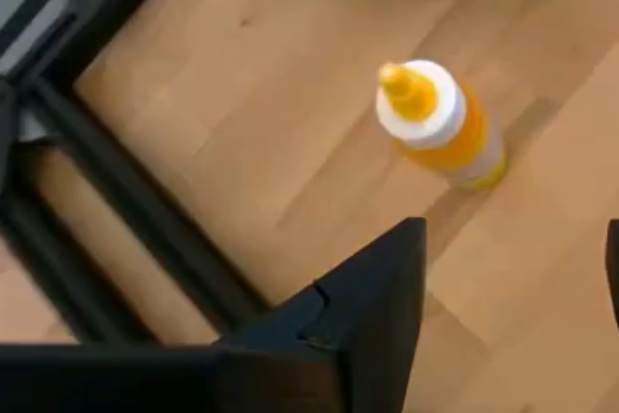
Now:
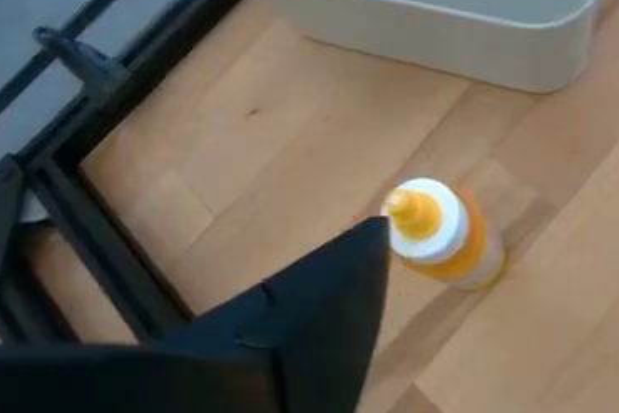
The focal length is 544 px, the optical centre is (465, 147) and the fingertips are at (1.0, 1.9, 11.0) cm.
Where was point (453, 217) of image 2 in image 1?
[450, 100]
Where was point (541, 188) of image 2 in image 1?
[541, 86]
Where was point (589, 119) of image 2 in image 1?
[591, 15]
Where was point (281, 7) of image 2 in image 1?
out of view
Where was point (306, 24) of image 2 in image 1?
out of view
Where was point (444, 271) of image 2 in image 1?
[441, 160]
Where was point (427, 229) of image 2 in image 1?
[422, 110]
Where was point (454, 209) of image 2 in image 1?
[450, 92]
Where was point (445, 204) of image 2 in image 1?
[441, 85]
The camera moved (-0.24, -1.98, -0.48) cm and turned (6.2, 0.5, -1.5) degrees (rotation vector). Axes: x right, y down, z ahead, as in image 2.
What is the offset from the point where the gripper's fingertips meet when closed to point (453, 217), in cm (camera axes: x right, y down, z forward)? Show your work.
Match in image 1: (450, 100)
Lens distortion: small
Without the rotation = (450, 100) rotated by (-6.2, -0.5, 1.5) degrees = (446, 159)
Disparity in y = 159 - 217 = -58 px
Pixels from centre = 159 - 147 = 12 px
Depth = (focal length * move down - pixels from centre * move ahead) / disparity = (544 * (-1.98) - 12 * (-0.48)) / (-58) = (-1077.12 - (-5.76)) / (-58) = -1071.36 / (-58) = 18.5 cm
Right of the camera = (x - centre x) * depth / focal length = (453 - 465) * 18.5 / 544 = -0.4 cm
Down from the camera = (y - centre y) * depth / focal length = (217 - 147) * 18.5 / 544 = 2.4 cm
Offset = (right, down, depth) - fingertips = (-0.4, 2.4, 18.5) - (1.0, 1.9, 11.0) = (-1.4, 0.5, 7.5) cm
Between the fingers? no
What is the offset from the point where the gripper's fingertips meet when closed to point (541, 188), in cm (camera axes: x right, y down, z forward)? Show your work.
Match in image 1: (541, 86)
Lens distortion: small
Without the rotation = (541, 86) rotated by (-6.2, -0.5, 1.5) degrees = (537, 147)
Disparity in y = 147 - 188 = -41 px
Pixels from centre = 147 - 147 = 0 px
Depth = (focal length * move down - pixels from centre * move ahead) / disparity = (544 * (-1.98) - 0 * (-0.48)) / (-41) = (-1077.12 - 0) / (-41) = -1077.12 / (-41) = 26.3 cm
Right of the camera = (x - centre x) * depth / focal length = (541 - 465) * 26.3 / 544 = 3.7 cm
Down from the camera = (y - centre y) * depth / focal length = (188 - 147) * 26.3 / 544 = 2.0 cm
Offset = (right, down, depth) - fingertips = (3.7, 2.0, 26.3) - (1.0, 1.9, 11.0) = (2.7, 0.1, 15.3) cm
Between the fingers? no
